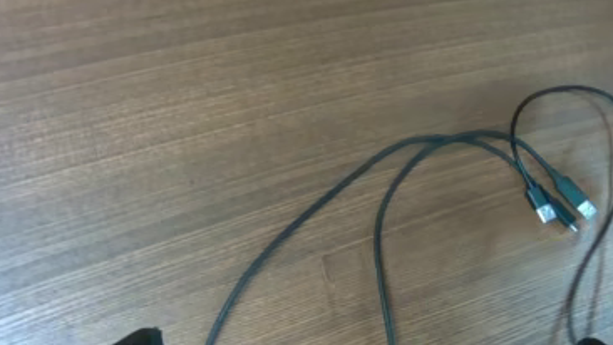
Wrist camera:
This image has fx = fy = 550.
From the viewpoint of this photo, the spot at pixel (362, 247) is 39 centimeters away.
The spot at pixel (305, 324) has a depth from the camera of 37 centimeters.
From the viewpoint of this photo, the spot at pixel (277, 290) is 38 centimeters away.
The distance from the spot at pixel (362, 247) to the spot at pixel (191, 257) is 12 centimeters.
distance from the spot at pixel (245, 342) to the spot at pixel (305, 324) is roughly 4 centimeters
